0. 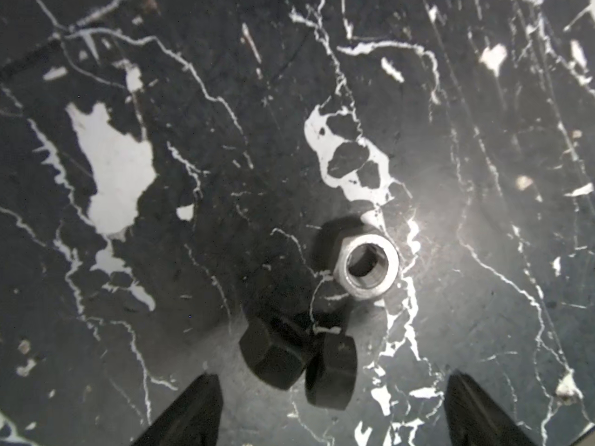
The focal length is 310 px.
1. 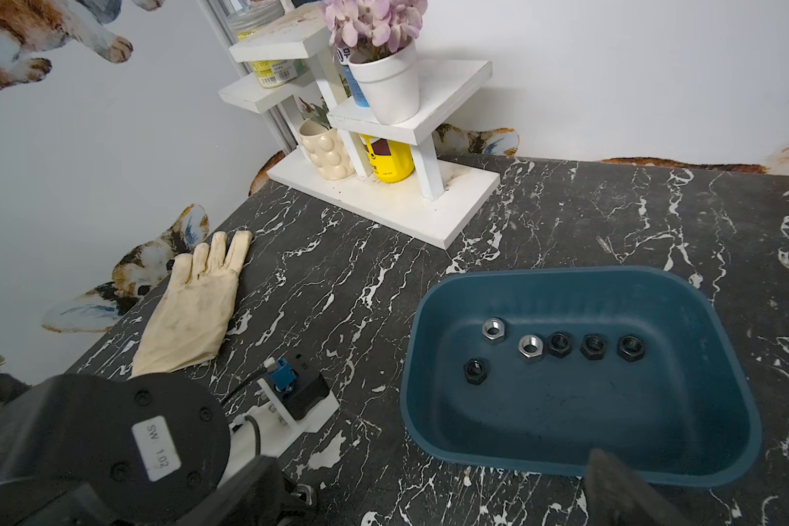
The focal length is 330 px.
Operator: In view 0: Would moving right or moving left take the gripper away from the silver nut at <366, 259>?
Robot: Left
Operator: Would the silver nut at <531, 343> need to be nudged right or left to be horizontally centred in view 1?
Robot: Left
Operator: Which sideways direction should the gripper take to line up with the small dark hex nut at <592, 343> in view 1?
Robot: Right
